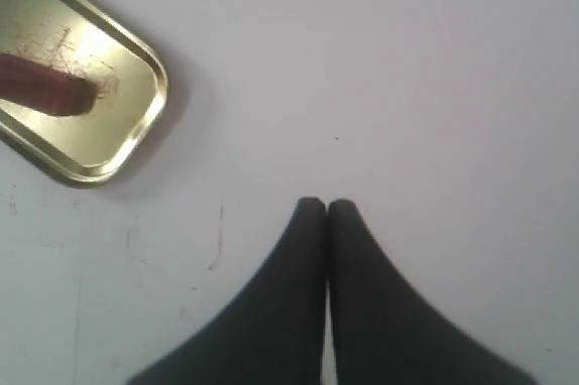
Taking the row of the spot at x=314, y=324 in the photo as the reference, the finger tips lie above it.
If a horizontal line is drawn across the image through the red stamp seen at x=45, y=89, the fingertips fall below it.
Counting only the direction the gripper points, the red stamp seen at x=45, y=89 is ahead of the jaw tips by 15.1 centimeters.
